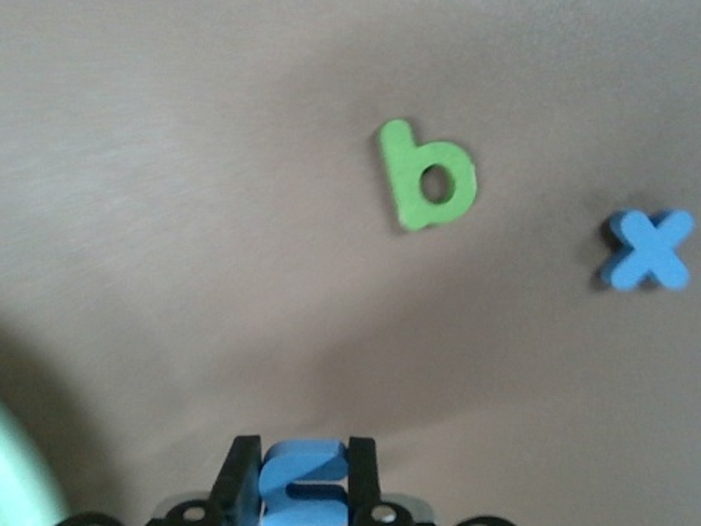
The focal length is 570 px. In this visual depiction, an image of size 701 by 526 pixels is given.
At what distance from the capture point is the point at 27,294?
17.9 centimetres

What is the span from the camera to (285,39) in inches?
6.50

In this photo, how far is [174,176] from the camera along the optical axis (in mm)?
172

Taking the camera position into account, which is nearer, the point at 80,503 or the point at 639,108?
the point at 639,108

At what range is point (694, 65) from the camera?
0.171 m

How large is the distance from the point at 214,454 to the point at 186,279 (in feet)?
0.204

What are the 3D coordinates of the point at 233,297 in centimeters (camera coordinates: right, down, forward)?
(-3.7, 1.1, 18.2)

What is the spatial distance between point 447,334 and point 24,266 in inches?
5.37

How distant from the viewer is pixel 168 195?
0.569 ft

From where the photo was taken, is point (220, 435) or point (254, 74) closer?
point (254, 74)

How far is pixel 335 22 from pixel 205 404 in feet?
0.415

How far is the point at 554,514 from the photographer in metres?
0.204

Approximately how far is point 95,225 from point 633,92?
0.551ft

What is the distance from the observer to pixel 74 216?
17.4 cm

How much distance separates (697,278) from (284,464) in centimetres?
14.3

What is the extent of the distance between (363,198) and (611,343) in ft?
0.314

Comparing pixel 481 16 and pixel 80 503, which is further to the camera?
pixel 80 503

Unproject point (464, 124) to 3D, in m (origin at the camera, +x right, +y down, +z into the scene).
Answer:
(0.034, -0.041, 0.173)

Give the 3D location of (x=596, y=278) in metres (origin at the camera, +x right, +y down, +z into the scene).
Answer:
(0.079, 0.005, 0.185)

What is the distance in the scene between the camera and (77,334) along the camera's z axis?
0.182 metres

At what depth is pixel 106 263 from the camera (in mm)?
178
